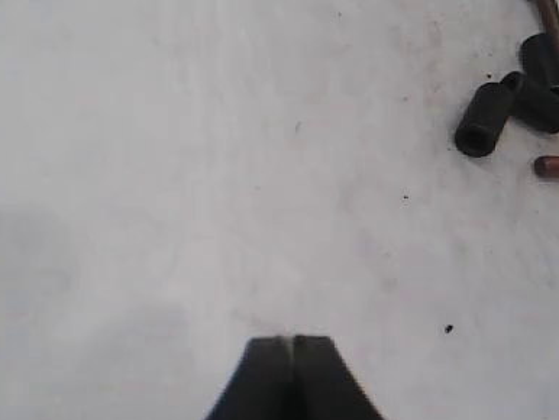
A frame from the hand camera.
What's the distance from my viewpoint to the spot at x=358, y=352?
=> I'd estimate 233 millimeters.
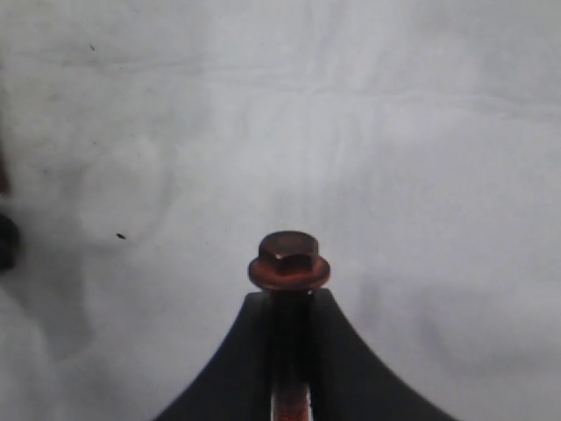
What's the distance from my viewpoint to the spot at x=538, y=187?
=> I'd estimate 204 millimeters.
